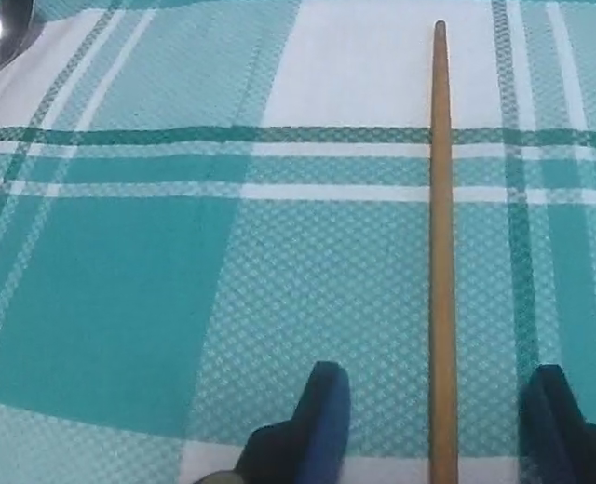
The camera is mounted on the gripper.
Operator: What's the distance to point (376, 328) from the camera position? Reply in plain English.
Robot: Point (376, 328) sits 13.7 cm from the camera.
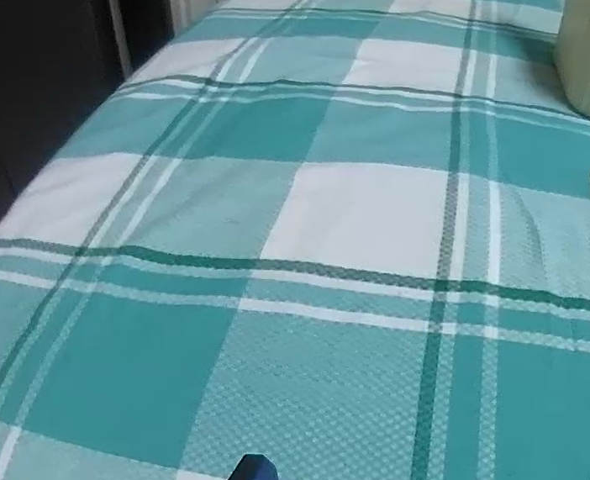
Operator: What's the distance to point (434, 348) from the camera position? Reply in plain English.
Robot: Point (434, 348) sits 18.4 cm from the camera.
